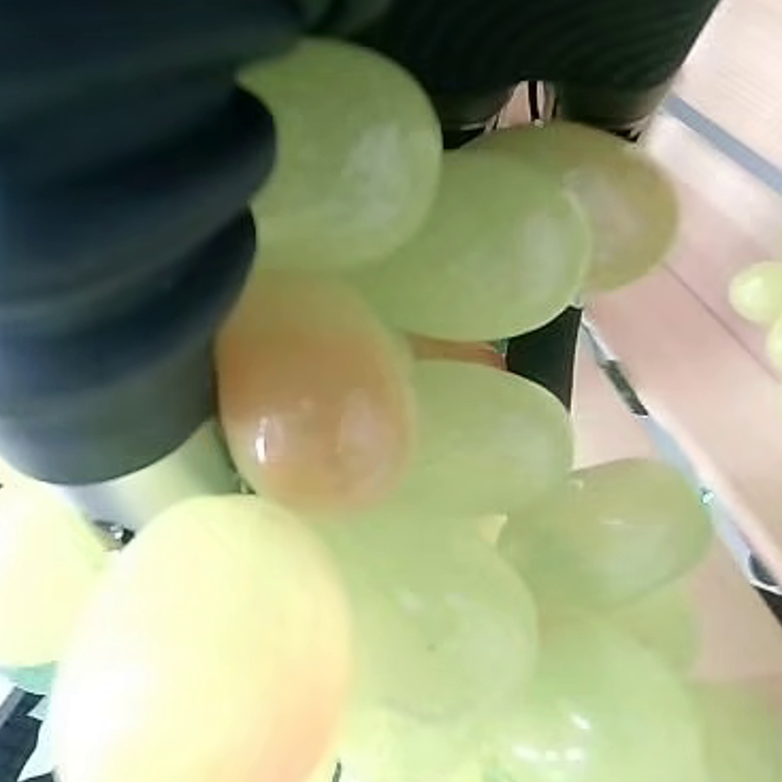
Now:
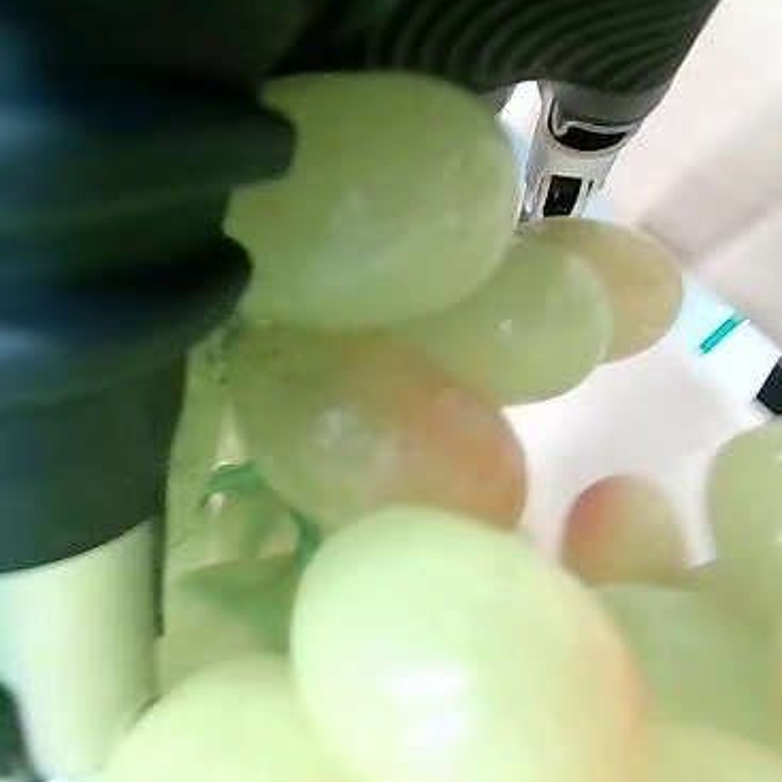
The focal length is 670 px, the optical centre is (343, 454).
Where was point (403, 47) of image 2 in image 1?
on the gripper
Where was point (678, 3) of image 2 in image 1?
on the gripper
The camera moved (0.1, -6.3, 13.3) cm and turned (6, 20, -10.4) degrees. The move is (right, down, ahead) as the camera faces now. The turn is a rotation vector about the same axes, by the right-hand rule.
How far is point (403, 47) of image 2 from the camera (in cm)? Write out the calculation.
Same point in image 1: it moves with the camera, so can't triangulate
Depth by eye ≈ 7.0 cm
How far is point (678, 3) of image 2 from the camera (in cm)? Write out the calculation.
Same point in image 1: it moves with the camera, so can't triangulate
Depth by eye ≈ 7.1 cm
